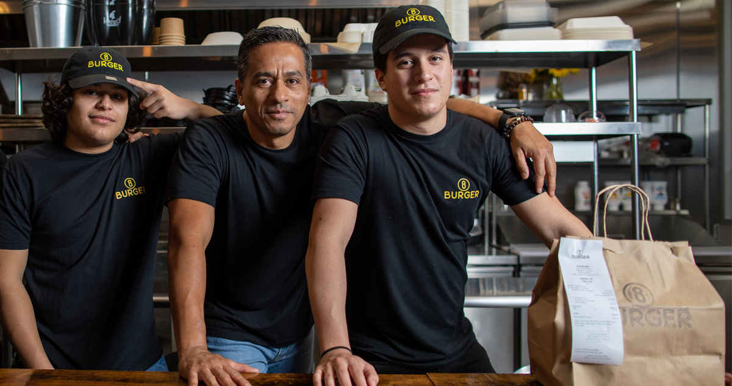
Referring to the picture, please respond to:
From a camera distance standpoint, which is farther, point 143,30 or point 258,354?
point 143,30

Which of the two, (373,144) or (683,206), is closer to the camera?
(373,144)

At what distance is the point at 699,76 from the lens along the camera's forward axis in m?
4.22

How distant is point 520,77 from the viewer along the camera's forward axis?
4.00 m

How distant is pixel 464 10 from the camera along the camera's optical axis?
7.23ft

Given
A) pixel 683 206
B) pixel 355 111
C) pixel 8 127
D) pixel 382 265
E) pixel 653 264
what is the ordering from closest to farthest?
pixel 653 264 → pixel 382 265 → pixel 355 111 → pixel 8 127 → pixel 683 206

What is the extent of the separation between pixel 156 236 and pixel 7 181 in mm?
450

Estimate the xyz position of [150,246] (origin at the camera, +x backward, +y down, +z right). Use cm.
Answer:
(-157, 18, -72)

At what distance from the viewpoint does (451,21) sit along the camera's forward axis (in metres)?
2.19

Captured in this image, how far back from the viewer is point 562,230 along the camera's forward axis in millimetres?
1288

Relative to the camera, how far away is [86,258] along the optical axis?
1.46 meters

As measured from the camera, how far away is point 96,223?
1.47m

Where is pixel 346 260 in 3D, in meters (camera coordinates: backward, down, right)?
(-1.37, 0.20, -0.06)

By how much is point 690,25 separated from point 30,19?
5026 mm

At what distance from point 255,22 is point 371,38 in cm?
127

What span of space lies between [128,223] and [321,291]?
0.79 metres

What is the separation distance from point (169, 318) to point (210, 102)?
125cm

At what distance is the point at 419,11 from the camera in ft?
4.26

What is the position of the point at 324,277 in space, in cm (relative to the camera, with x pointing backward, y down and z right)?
(-112, 20, -10)

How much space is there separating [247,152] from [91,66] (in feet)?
1.84

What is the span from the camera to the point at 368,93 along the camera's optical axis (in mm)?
2494

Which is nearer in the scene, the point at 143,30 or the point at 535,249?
the point at 143,30

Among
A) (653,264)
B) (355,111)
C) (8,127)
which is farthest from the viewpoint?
(8,127)
